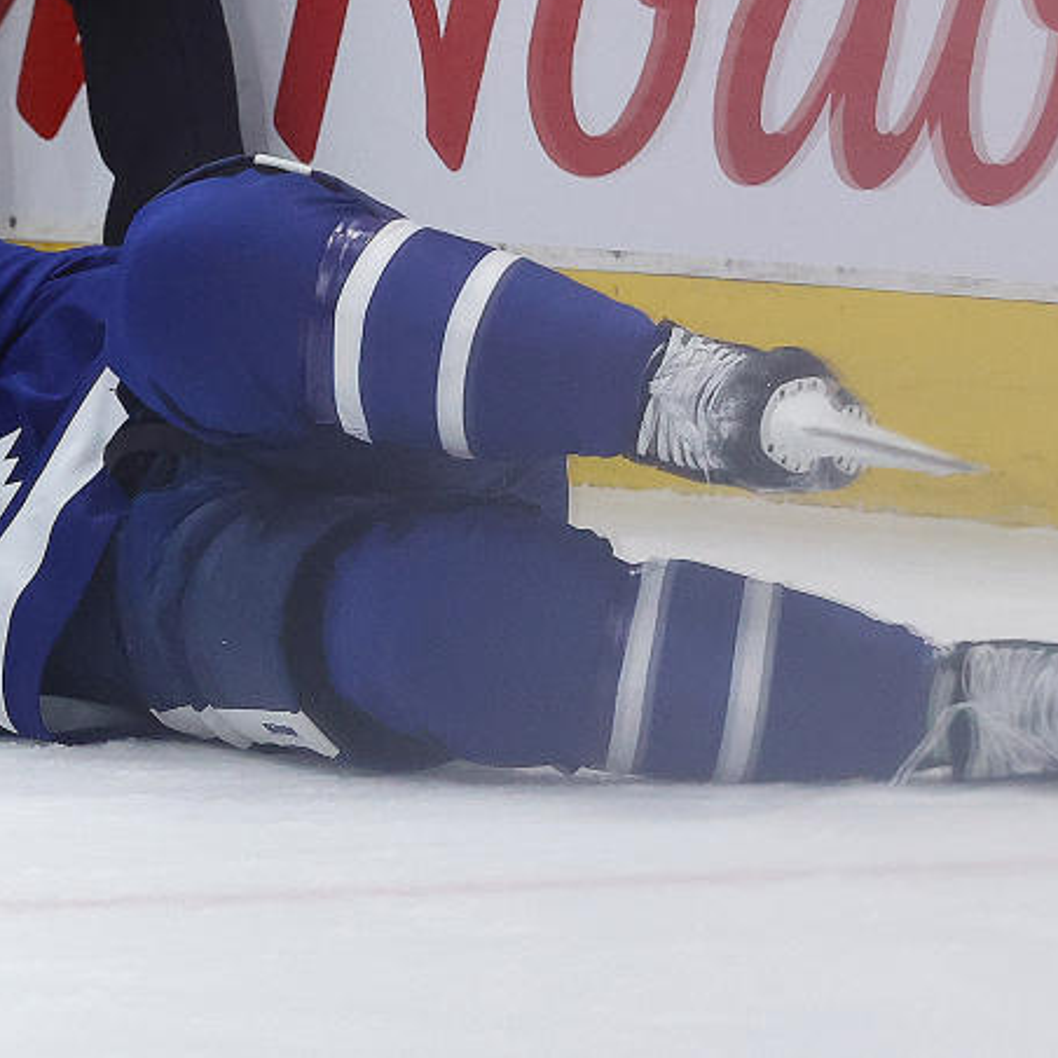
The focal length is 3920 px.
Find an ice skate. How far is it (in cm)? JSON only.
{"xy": [764, 420], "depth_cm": 331.2}
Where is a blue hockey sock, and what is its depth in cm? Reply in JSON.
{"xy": [759, 682], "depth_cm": 356.3}
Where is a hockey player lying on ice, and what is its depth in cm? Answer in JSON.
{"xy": [225, 520], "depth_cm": 377.2}
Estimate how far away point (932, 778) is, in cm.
362.6
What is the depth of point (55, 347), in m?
4.030
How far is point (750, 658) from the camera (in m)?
3.555
